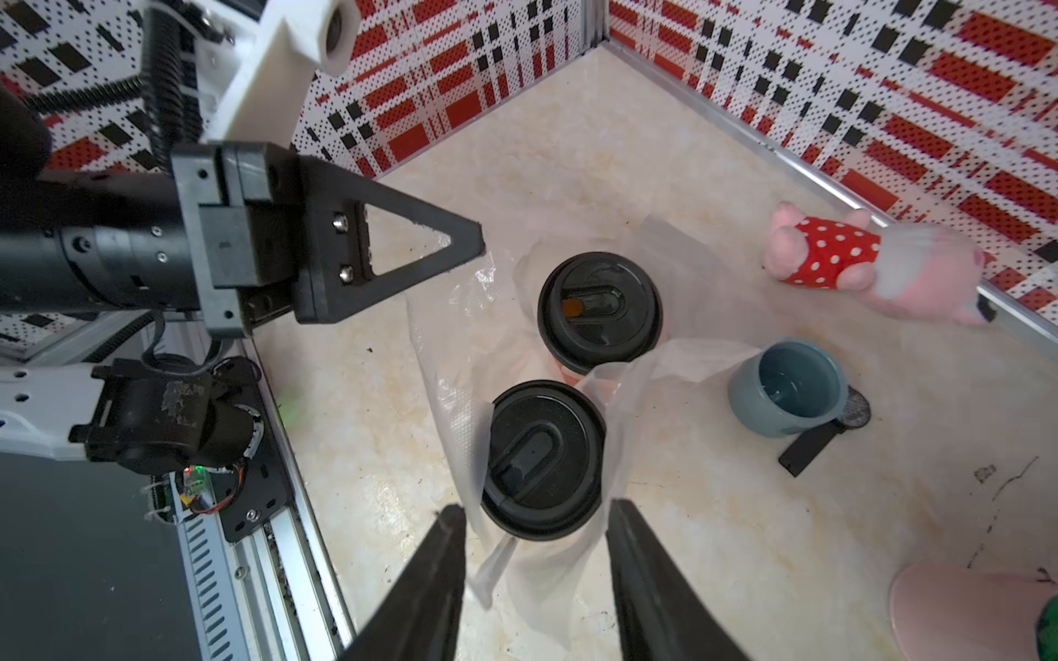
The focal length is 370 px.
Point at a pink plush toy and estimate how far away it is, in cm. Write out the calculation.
Position in the image: (912, 269)
Opposite edges: (871, 306), (888, 227)
Apparent span = sqrt((888 - 871)^2 + (306 - 227)^2) = 81 px
Physical span: about 8.0 cm
Distance from the camera = focal length * physical span / apparent span = 370 * 8.0 / 81 = 36.5 cm
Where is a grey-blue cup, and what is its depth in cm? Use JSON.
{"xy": [788, 389], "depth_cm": 38.0}
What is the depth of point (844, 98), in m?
0.467
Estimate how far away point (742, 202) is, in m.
0.497
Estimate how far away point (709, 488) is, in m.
0.365
